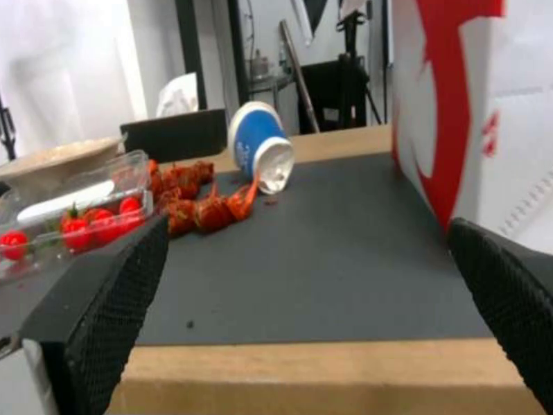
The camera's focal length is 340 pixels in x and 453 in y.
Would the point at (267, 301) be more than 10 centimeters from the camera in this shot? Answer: yes
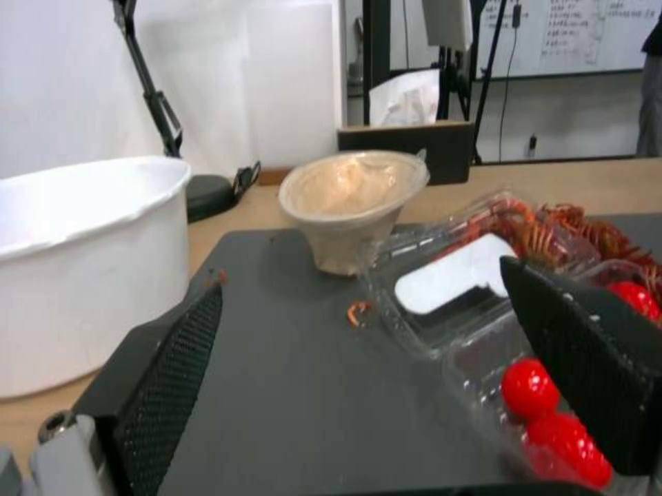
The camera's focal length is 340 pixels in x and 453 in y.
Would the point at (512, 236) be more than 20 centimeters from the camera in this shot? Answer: yes
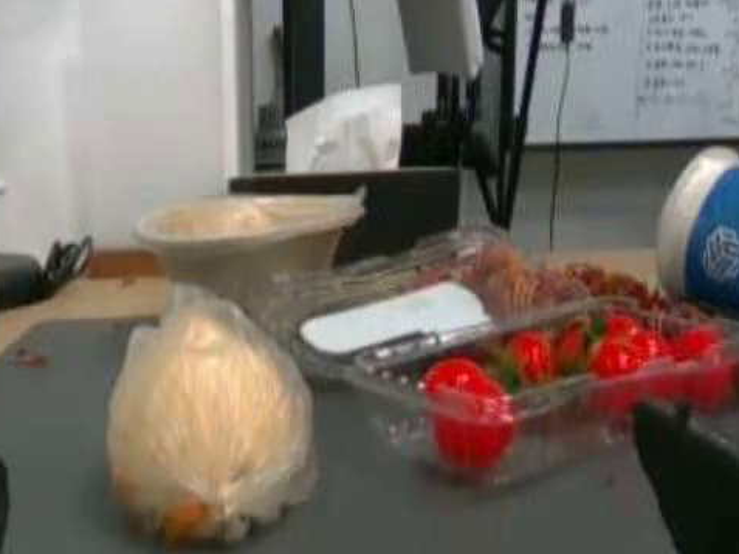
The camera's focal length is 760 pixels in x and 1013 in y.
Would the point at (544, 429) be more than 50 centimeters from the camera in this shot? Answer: no
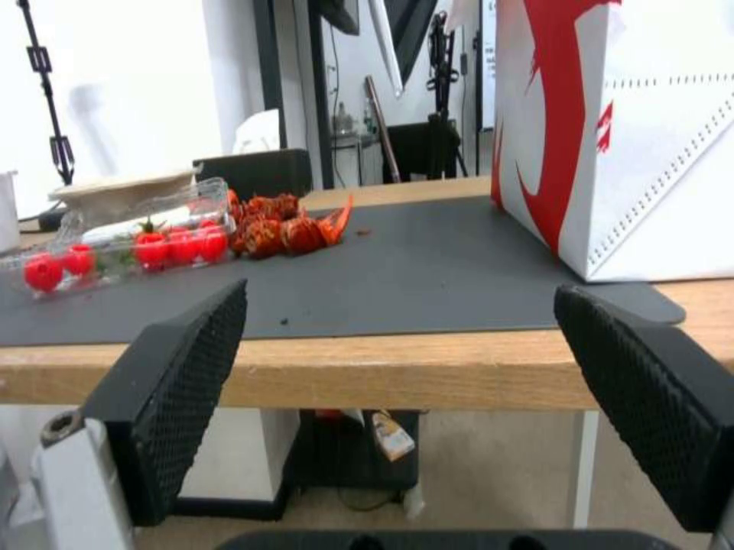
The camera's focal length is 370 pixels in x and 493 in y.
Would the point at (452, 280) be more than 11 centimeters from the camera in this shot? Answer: yes
